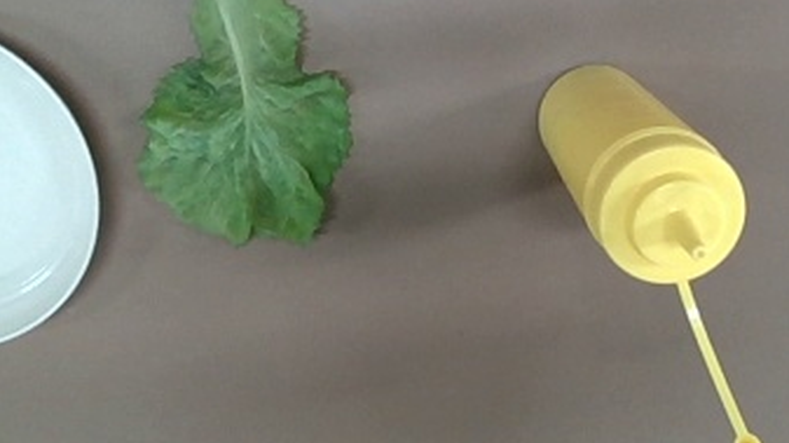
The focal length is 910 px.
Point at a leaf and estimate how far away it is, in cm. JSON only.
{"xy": [249, 134], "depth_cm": 50.9}
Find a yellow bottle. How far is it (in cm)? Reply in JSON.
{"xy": [659, 198], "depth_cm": 36.0}
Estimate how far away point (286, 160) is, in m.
0.516
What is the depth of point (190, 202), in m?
0.530
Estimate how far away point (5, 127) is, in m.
0.519
